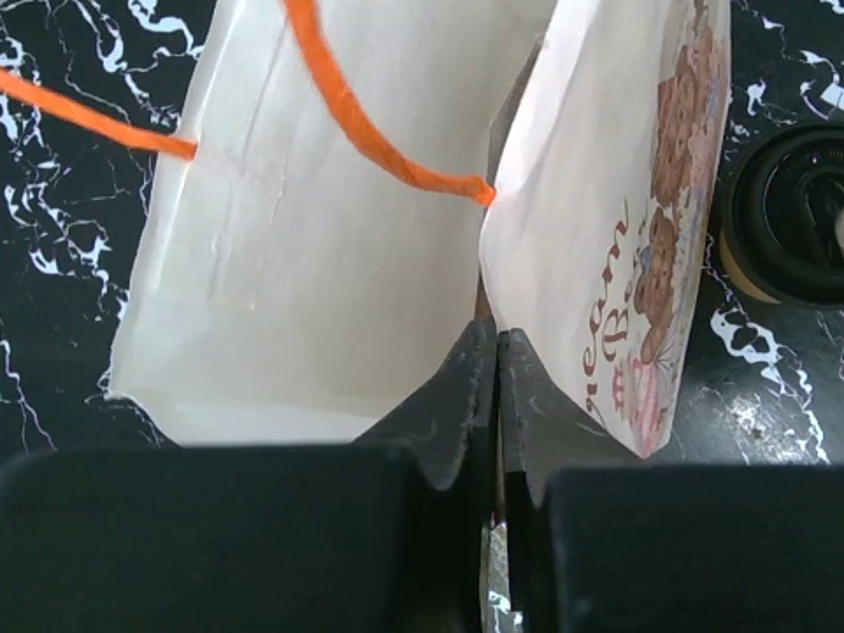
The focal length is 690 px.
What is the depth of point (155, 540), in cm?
3.1
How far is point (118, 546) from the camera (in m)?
0.031
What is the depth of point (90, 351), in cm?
44.3
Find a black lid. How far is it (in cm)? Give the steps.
Pixel: (795, 181)
Edge pixels: (770, 293), (843, 126)
Span in the image = sqrt((843 - 770)**2 + (293 - 126)**2) = 182 px
True span ~ 8.2 cm
Depth = focal length * true span / span in the image = 690 * 8.2 / 182 = 31.1 cm
